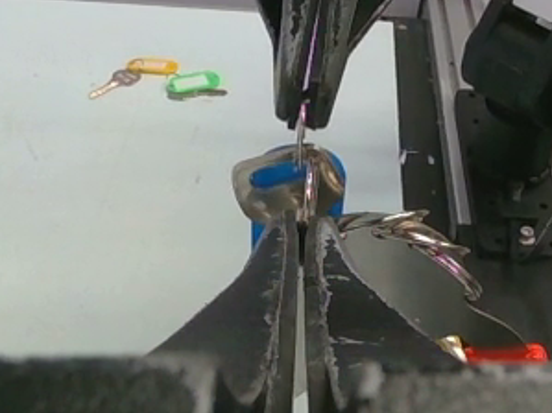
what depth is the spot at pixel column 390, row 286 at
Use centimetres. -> 51.0 centimetres
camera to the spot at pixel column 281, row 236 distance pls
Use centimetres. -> 13.0 centimetres
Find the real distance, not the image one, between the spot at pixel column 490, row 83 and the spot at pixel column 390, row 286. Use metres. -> 0.160 metres
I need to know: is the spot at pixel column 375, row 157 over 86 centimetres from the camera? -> no
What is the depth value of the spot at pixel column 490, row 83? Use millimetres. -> 501 millimetres
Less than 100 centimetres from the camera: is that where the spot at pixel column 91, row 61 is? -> yes
